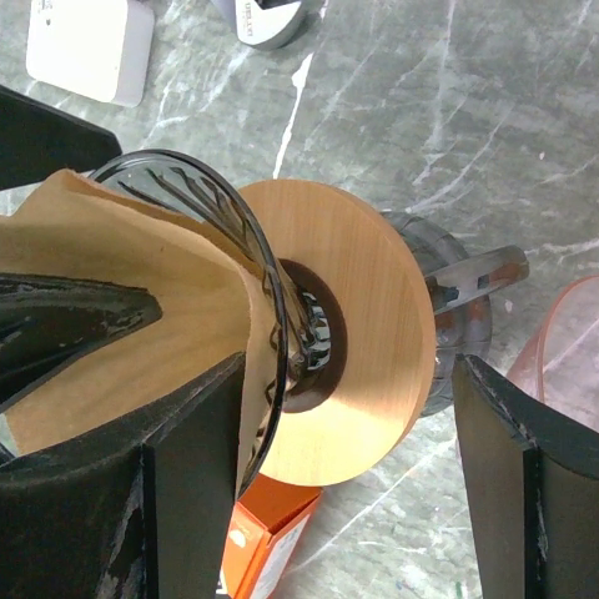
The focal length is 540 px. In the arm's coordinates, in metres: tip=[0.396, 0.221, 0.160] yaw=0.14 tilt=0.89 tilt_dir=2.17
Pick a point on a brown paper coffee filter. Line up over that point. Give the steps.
Brown paper coffee filter: at (80, 233)
Where the gripper would land: (418, 341)
Error right in the picture ≈ -0.073 m
Error up in the picture ≈ 0.036 m
Picture right, in the arm's axes = (cos(yaw), sin(yaw)) = (cos(0.14), sin(0.14)) = (0.990, 0.140)
Picture up, in the arm's axes = (-sin(yaw), cos(yaw)) = (-0.140, 0.990)
Move = error right × picture right + error up × picture up = -0.073 × (0.990, 0.140) + 0.036 × (-0.140, 0.990) = (-0.077, 0.025) m
Goal = tip + move = (0.396, 0.221) + (-0.077, 0.025) = (0.319, 0.246) m
Length of the move = √((-0.077)² + 0.025²) = 0.081 m
Lined up before moving (within 0.02 m)? 0.081 ≥ 0.02, so no
